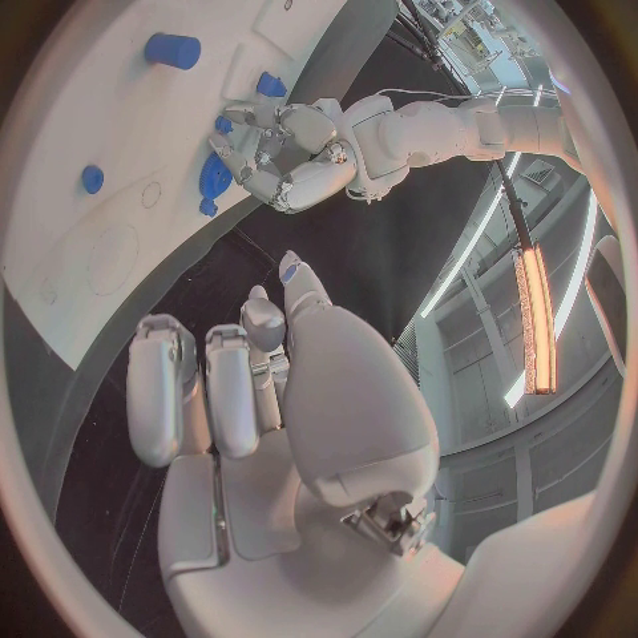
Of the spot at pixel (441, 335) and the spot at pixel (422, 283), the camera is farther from the spot at pixel (441, 335).
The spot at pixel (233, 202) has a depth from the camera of 12 in.
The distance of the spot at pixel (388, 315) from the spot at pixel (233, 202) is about 41 in.
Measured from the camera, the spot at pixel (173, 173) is 5 in away.
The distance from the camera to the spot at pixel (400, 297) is 40 in.
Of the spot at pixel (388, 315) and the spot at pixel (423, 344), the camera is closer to the spot at pixel (388, 315).
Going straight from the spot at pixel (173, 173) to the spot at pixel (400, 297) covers 44 in.
